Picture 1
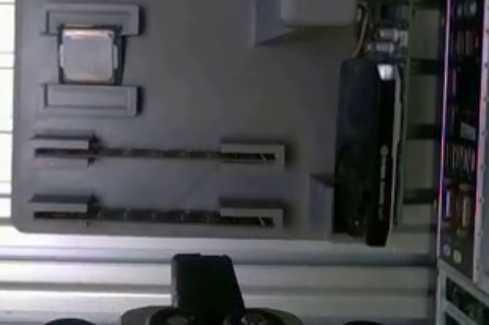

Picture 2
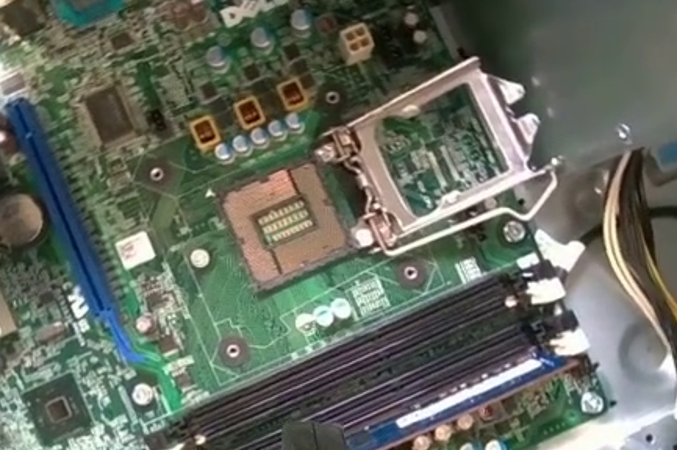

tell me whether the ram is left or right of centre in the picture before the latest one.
Left.

